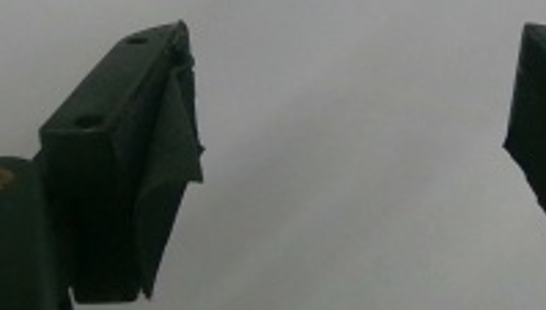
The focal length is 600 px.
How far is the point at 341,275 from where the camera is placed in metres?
0.17

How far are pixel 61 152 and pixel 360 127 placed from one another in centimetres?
11.3

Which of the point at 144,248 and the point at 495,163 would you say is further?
the point at 495,163

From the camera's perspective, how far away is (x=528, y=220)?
173mm

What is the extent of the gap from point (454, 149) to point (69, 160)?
0.13m

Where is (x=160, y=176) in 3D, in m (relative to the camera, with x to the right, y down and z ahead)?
(-0.016, 0.003, 0.090)

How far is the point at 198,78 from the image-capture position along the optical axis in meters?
0.18

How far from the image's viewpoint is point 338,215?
17.4 cm

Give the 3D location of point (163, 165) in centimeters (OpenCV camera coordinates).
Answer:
(-1.6, 0.1, 9.1)

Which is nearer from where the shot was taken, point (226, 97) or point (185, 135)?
point (185, 135)

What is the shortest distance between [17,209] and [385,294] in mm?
120

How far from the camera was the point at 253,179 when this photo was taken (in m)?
0.18

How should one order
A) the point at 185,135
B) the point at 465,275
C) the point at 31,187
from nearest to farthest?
the point at 31,187
the point at 185,135
the point at 465,275

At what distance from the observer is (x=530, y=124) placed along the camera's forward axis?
0.332 feet

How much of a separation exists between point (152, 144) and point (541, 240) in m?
0.13

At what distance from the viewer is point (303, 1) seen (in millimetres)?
183

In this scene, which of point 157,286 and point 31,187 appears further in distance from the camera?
point 157,286

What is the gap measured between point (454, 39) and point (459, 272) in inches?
2.79

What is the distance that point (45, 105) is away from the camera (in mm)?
180

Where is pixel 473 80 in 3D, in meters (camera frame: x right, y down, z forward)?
(0.062, -0.023, 0.179)

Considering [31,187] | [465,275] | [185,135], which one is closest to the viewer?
[31,187]

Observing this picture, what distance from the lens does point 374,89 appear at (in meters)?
0.18

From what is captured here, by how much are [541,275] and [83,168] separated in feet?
0.46
